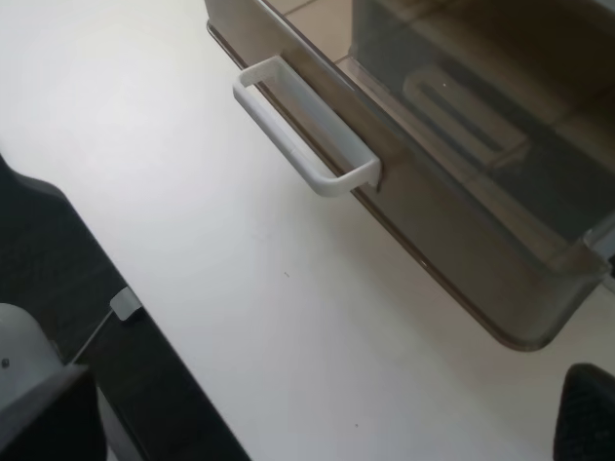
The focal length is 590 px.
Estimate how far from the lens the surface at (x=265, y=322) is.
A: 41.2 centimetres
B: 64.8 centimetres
A
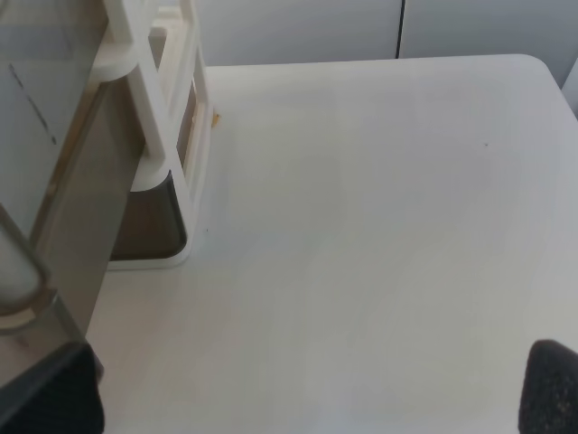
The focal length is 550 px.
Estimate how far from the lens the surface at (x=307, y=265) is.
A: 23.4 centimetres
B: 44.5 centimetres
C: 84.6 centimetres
B
